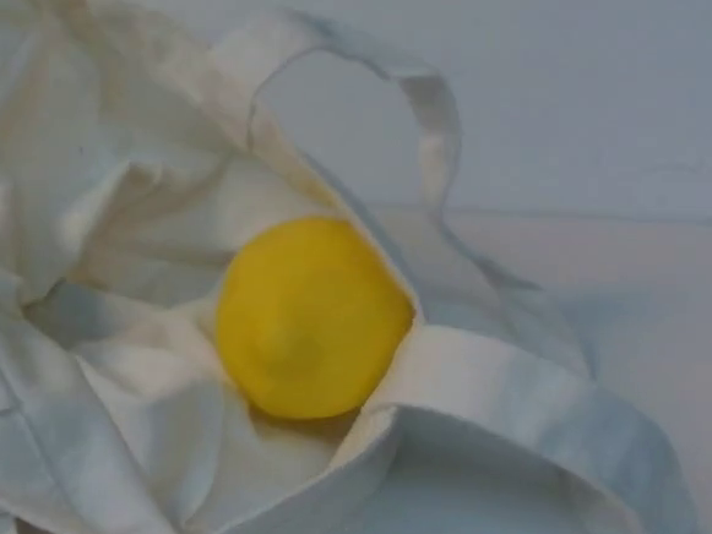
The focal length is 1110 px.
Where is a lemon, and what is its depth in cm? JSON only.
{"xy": [311, 305], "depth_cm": 34.0}
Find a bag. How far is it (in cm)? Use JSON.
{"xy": [83, 164], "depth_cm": 46.8}
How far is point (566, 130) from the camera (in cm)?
54.8
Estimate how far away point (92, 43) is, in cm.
42.1
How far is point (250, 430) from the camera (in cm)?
36.1
